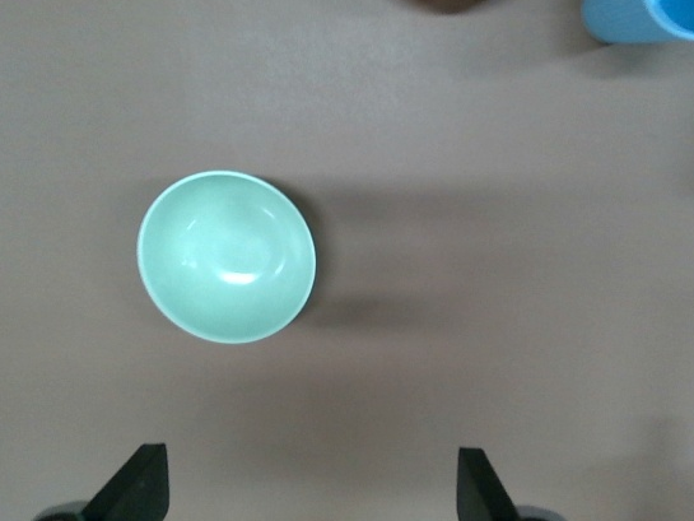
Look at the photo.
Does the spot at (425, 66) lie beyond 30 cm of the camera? yes
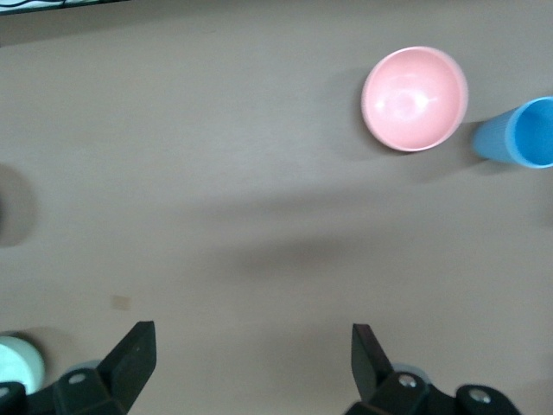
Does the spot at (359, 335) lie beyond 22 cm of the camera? no
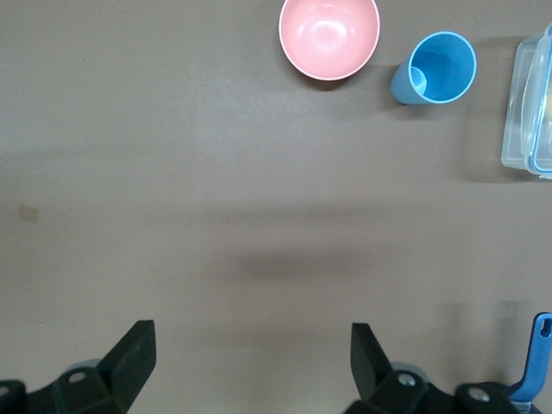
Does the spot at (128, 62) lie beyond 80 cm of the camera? no
